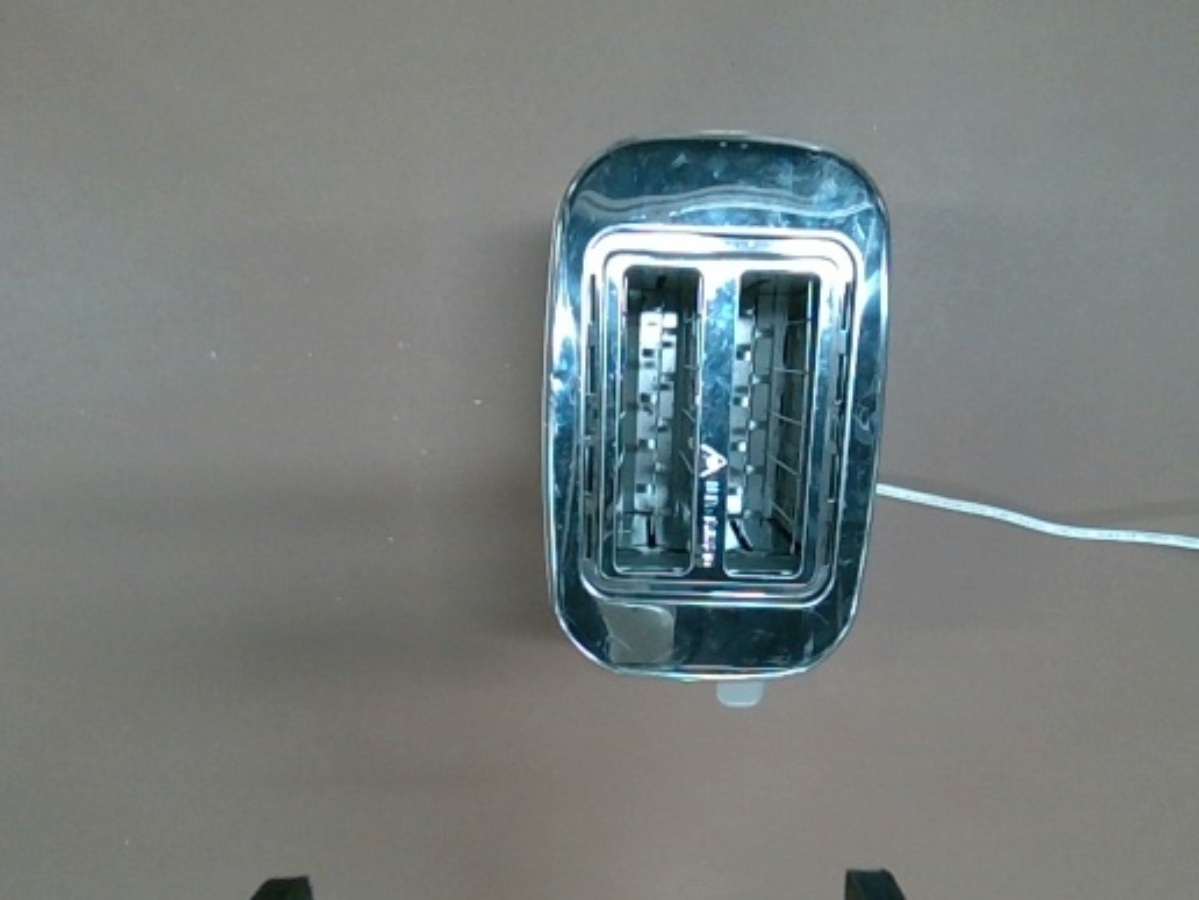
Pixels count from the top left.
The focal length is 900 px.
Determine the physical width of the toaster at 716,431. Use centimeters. Best guess: 15.4 centimeters.
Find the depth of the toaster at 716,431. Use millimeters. Its depth is about 411 millimeters.
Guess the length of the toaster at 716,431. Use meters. 0.244 meters end to end.
